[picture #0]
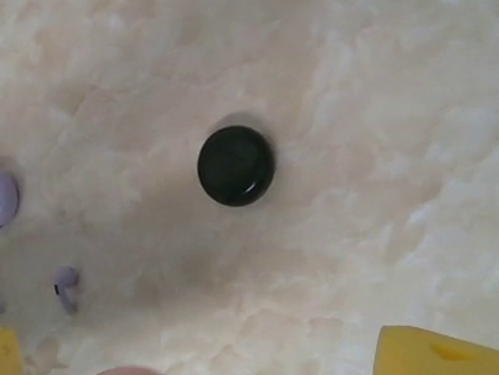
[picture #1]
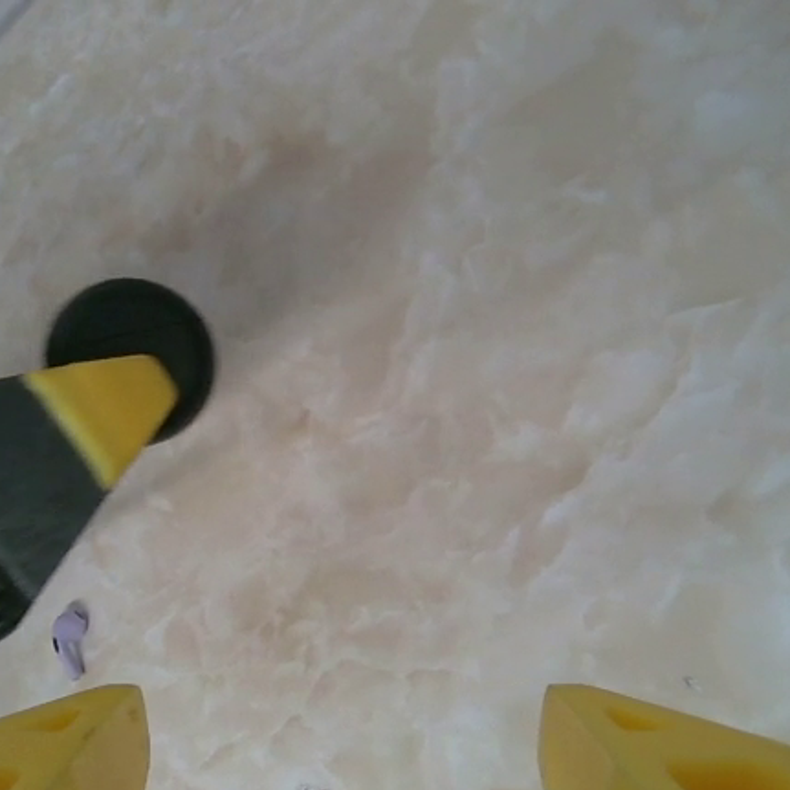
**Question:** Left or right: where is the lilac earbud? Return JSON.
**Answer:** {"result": "left"}

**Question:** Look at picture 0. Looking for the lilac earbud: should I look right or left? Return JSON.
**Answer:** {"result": "left"}

